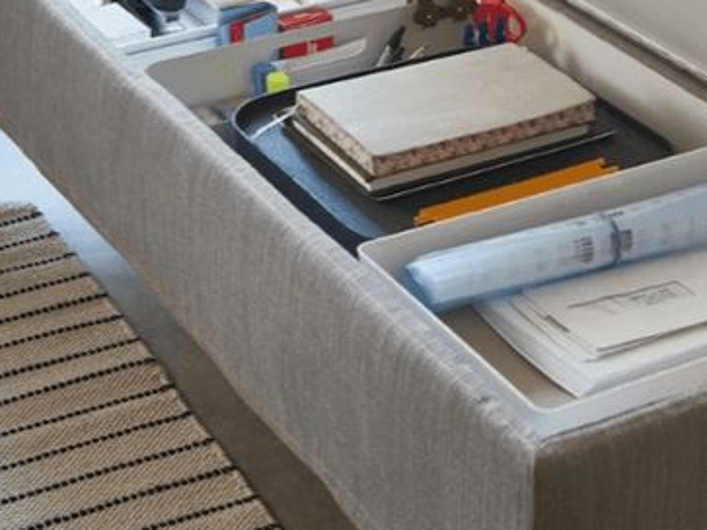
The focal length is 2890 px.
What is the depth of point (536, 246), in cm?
292.9
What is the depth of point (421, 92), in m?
3.260
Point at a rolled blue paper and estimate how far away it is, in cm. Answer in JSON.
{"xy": [591, 244], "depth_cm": 294.1}
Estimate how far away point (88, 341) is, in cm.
355.8
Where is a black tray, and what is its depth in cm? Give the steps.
Location: (402, 209)
Edges: (246, 158), (670, 154)
Size in the image = sqrt((670 - 246)**2 + (158 - 154)**2) = 424 px
Real size ~ 46.7 cm
Distance = focal length * real size / size in the image = 2890 * 46.7 / 424 = 318.3 cm
